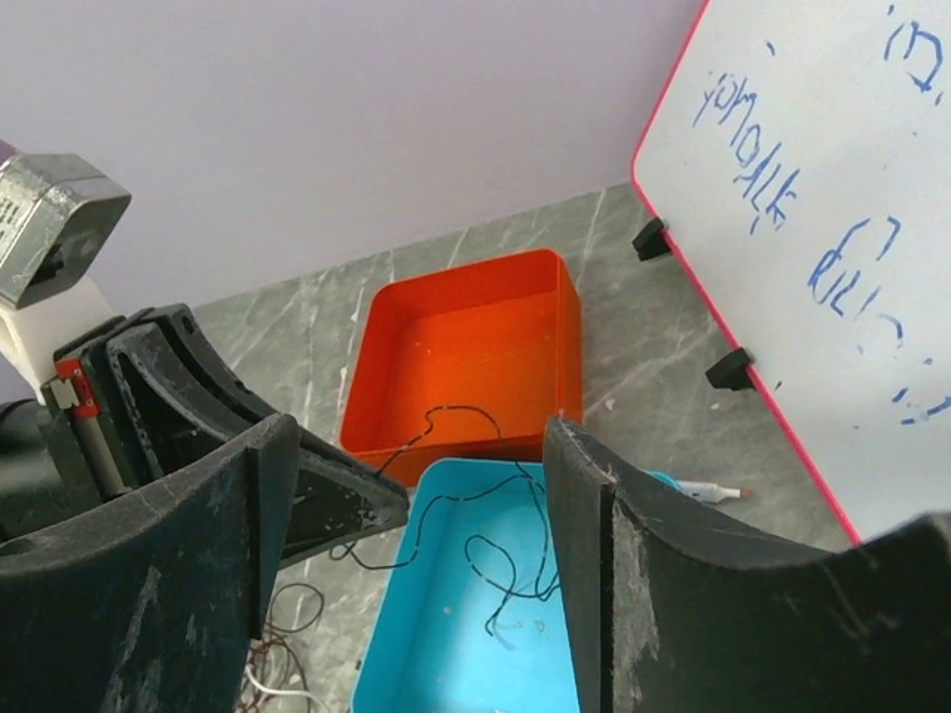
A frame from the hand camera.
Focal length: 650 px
To slide the whiteboard near 850,156 toward the centre of the photo, which side of it should you push on, right or left?
Answer:
right
If I push the whiteboard near 850,156 from its right side, will it move toward the centre or away from the centre of the photo?
Answer:
toward the centre
